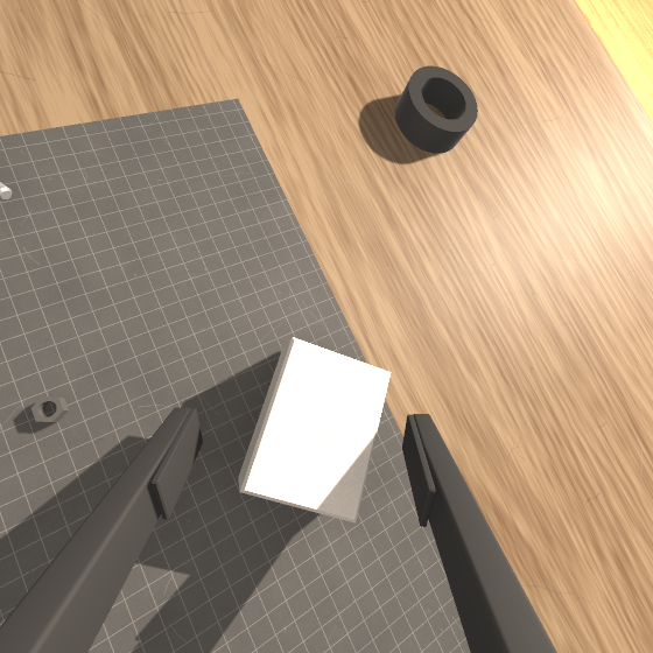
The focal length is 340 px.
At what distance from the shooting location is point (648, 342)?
0.240 m

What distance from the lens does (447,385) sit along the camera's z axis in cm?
19.0

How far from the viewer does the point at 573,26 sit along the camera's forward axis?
12.25 inches

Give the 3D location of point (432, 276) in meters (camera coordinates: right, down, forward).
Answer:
(0.063, -0.030, 0.205)

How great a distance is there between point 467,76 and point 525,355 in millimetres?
212

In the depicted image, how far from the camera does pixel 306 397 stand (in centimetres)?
13.6

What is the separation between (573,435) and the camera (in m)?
0.205

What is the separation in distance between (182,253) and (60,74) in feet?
0.371

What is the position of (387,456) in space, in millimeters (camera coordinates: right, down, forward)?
(31, 66, 172)

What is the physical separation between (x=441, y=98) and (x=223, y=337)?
21.7cm

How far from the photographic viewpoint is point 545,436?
7.84 inches

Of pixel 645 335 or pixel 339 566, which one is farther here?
pixel 645 335

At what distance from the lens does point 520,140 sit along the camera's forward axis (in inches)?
10.04

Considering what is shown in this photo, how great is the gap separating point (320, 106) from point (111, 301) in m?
0.167

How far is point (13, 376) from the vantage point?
0.455 feet

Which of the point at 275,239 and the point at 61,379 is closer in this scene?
the point at 61,379
